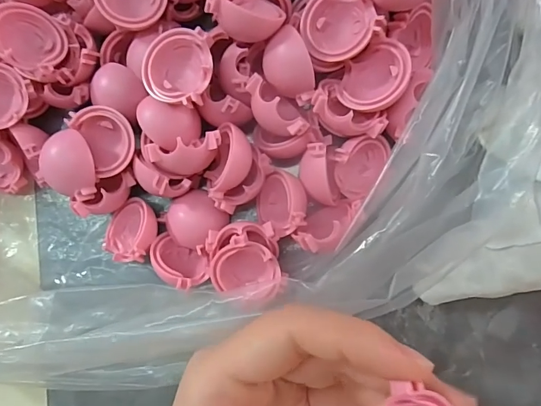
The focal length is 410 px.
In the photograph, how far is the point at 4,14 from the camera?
16.0cm

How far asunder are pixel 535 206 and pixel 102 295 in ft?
0.643

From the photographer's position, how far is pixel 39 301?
6.54 inches

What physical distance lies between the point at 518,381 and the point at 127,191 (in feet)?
0.632

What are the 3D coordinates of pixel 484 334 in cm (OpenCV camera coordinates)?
(9.4, 5.8, 18.7)

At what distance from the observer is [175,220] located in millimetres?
181

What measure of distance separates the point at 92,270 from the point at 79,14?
0.120 meters

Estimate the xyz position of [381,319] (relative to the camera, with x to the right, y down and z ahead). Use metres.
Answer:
(0.051, 0.053, 0.190)

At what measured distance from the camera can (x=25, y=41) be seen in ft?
0.555

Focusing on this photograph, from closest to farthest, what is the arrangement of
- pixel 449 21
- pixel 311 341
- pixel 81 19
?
pixel 311 341, pixel 449 21, pixel 81 19

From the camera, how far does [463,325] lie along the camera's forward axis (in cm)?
18.7

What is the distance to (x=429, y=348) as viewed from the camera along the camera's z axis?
18.7cm

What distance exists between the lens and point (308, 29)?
0.168 meters

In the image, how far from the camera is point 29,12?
0.167 metres

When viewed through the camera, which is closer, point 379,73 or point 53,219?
point 379,73

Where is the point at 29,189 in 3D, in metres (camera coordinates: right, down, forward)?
(-0.121, -0.007, 0.197)

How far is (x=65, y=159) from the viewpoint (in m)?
0.166

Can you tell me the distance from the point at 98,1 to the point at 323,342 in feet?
0.514

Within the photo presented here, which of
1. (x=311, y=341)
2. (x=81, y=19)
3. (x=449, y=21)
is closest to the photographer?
(x=311, y=341)

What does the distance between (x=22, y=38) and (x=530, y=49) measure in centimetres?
20.6

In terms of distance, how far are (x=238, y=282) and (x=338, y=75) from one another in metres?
0.101

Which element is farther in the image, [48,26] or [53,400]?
[53,400]
